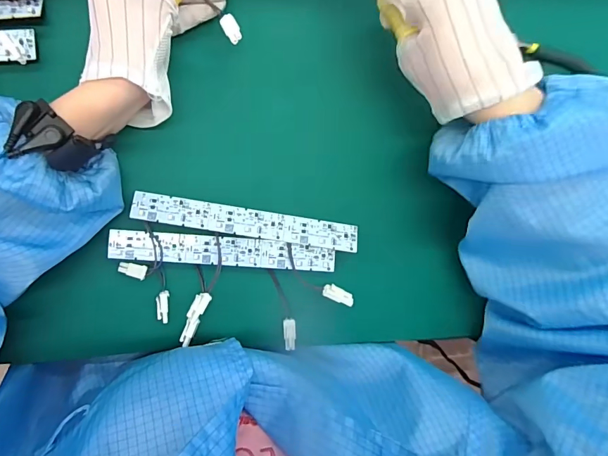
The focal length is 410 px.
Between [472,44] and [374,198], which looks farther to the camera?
[374,198]

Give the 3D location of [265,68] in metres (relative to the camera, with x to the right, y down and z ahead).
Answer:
(-0.033, -0.132, 0.333)

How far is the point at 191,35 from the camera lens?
0.315 metres

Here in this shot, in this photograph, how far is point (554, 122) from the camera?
0.877 ft

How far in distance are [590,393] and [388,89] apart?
0.260 metres

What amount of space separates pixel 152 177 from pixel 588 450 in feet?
1.138

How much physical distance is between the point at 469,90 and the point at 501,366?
0.870 feet

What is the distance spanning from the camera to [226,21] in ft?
0.988

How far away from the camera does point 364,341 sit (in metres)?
0.376

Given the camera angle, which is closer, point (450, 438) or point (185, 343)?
point (450, 438)

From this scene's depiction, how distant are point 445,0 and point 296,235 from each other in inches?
7.65

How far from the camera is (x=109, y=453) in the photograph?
0.214m

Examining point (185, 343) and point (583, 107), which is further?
point (185, 343)

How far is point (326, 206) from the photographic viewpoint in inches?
14.42

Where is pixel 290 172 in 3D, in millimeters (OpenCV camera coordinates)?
(-14, -49, 358)

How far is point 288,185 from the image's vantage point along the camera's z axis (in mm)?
358

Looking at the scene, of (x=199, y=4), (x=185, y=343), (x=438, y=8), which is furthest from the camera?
(x=185, y=343)

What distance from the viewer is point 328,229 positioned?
1.177ft

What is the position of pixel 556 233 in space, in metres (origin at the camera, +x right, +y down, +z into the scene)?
(0.170, 0.003, 0.308)

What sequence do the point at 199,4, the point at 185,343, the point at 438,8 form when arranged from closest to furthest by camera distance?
the point at 438,8
the point at 199,4
the point at 185,343

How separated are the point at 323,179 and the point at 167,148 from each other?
0.452 ft

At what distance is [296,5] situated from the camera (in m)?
0.324

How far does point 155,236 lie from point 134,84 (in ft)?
0.409
